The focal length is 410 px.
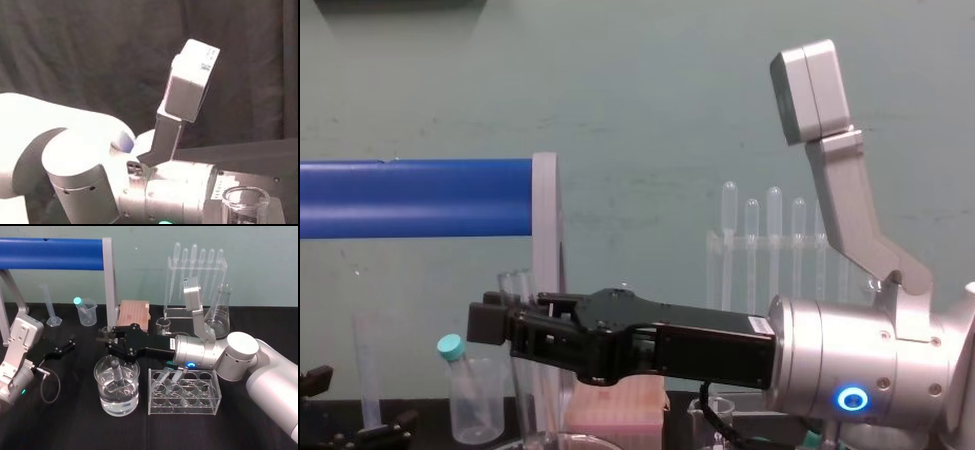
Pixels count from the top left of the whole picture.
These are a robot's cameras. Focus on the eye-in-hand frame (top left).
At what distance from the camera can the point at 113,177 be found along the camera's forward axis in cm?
35.7

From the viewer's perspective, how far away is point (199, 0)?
3.719 ft

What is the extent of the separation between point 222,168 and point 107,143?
12.32 inches

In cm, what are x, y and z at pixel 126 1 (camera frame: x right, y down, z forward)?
(-6.4, -32.4, 118.7)

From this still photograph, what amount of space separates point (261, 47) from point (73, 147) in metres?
0.84

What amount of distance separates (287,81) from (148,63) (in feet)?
1.44

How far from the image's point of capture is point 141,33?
3.969 ft

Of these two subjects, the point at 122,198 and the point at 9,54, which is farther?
the point at 9,54

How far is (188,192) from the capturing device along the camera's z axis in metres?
0.34

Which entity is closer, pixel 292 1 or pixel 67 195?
pixel 67 195

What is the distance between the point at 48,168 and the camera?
35.9 cm

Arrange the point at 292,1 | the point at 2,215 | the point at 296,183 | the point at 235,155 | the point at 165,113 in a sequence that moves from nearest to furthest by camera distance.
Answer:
1. the point at 165,113
2. the point at 296,183
3. the point at 235,155
4. the point at 292,1
5. the point at 2,215

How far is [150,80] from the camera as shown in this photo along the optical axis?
1.25 m

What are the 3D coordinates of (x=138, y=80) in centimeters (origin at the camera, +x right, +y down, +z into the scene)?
(-3.0, -9.8, 126.5)

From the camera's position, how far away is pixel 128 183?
1.159ft

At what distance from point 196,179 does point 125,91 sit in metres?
0.96

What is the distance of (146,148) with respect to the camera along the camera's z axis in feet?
1.07
